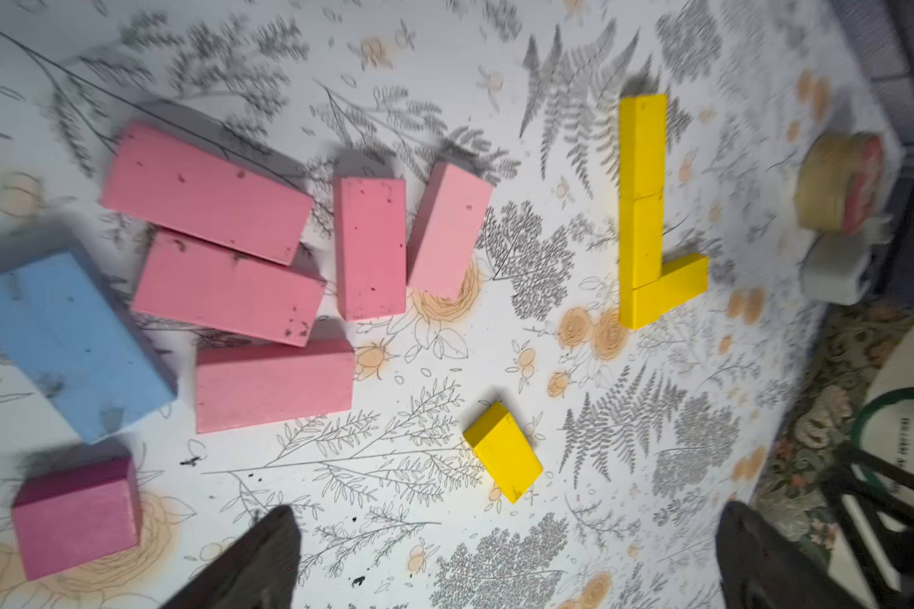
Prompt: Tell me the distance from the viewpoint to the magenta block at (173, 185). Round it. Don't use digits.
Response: Six inches

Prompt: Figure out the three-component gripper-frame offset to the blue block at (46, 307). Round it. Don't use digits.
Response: Six inches to the left, then one inch up, then two inches forward

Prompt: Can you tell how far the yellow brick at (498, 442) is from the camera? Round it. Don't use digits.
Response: Ten inches

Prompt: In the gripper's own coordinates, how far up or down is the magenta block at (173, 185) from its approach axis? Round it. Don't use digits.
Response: Two inches up

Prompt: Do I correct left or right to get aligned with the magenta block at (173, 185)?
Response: Left

